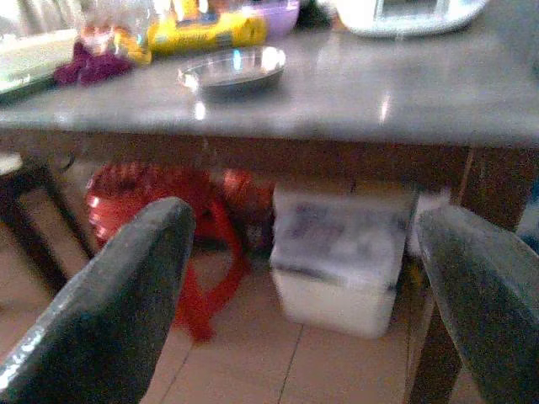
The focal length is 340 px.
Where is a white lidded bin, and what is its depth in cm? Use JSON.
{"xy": [336, 262], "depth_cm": 81.4}
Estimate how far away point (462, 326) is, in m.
0.078
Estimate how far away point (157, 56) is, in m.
0.701
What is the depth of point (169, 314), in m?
0.081
